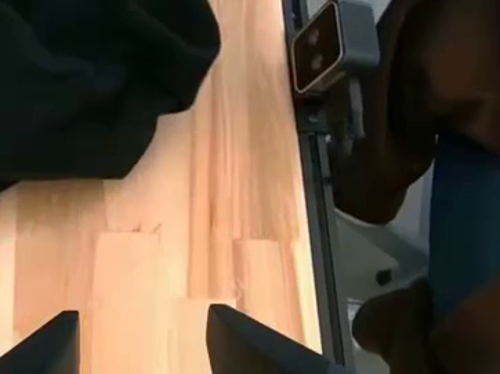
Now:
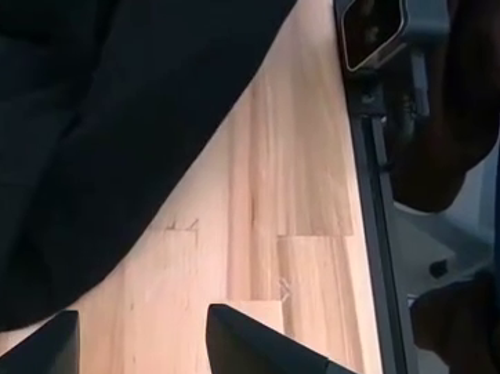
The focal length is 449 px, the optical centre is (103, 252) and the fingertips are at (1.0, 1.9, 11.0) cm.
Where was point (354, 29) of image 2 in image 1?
[302, 56]
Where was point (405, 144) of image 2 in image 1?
[344, 160]
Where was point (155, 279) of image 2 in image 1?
[121, 279]
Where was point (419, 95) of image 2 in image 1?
[356, 118]
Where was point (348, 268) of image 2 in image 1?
[295, 271]
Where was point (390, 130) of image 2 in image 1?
[332, 147]
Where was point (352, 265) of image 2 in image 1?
[298, 268]
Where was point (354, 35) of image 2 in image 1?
[302, 61]
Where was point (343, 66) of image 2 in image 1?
[293, 88]
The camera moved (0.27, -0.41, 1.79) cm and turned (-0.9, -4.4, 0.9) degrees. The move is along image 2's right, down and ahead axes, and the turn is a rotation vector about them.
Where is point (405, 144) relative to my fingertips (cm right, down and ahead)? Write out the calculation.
In image 1: (344, 160)
Lens distortion: small, but the shift is too small to rely on once the turn is undone
Depth by eye ≈ 24.7 cm
Right of the camera ≈ 16.9 cm
Down from the camera ≈ -6.1 cm
From the fingertips = (right, down, depth) - fingertips = (16.9, -6.1, 24.7) - (1.0, 1.9, 11.0) = (15.9, -8.0, 13.7) cm
Would closing now pinch that exact spot? no
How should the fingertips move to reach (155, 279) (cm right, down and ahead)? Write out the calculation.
In image 1: (121, 279)
Lens distortion: small
With the camera's turn undone = (121, 279) rotated by (0.9, 4.4, -0.9) degrees = (156, 272)
Shift in y = 272 - 279 = -7 px, too small to triangulate
Depth by eye ≈ 24.3 cm
Right of the camera = (x - centre x) · depth / focal length = (155 - 103) · 24.3 / 449 = 2.8 cm
Down from the camera = (y - centre y) · depth / focal length = (279 - 252) · 24.3 / 449 = 1.5 cm
From the fingertips = (right, down, depth) - fingertips = (2.8, 1.5, 24.3) - (1.0, 1.9, 11.0) = (1.8, -0.4, 13.3) cm
Would closing now pinch that exact spot? no
